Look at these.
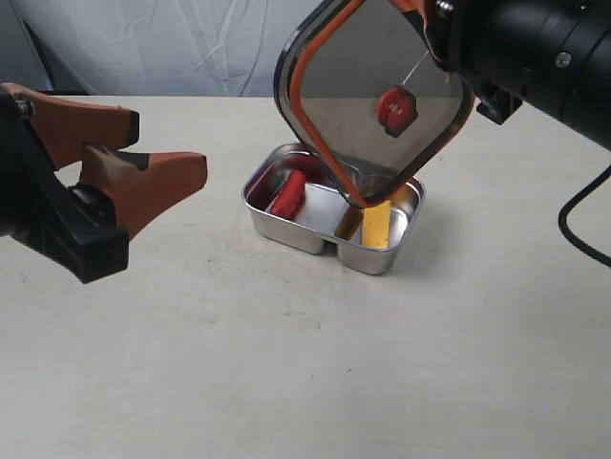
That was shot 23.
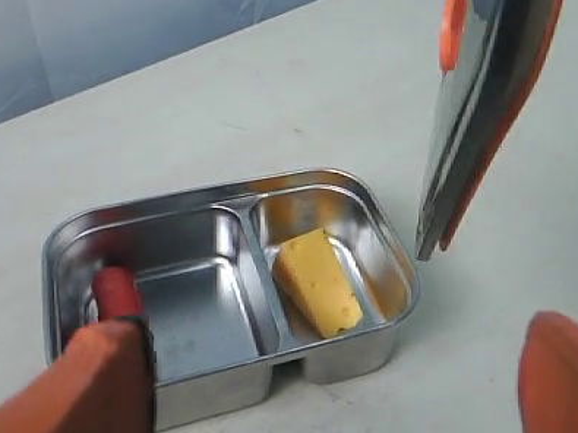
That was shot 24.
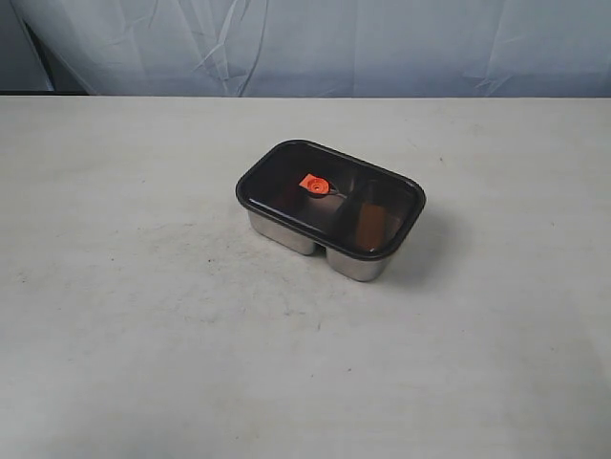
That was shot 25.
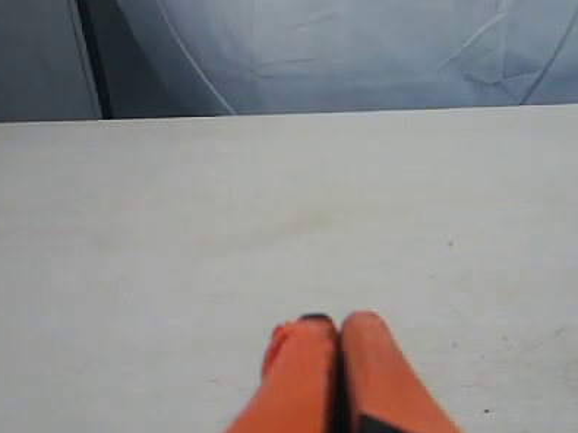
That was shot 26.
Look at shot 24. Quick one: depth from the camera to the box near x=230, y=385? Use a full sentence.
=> The estimated depth of the box near x=230, y=385 from the camera is 0.412 m.
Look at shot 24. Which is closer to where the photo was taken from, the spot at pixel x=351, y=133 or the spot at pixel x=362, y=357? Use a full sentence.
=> Comparing how far the spot at pixel x=351, y=133 and the spot at pixel x=362, y=357 are from the camera, the nearer is the spot at pixel x=362, y=357.
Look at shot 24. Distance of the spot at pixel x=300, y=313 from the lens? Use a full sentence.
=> The photo places the spot at pixel x=300, y=313 at a depth of 0.491 m.
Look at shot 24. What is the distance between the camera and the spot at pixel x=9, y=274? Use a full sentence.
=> Looking through the camera, the spot at pixel x=9, y=274 is about 0.524 m away.
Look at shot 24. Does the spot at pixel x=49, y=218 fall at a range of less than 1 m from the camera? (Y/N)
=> Y.
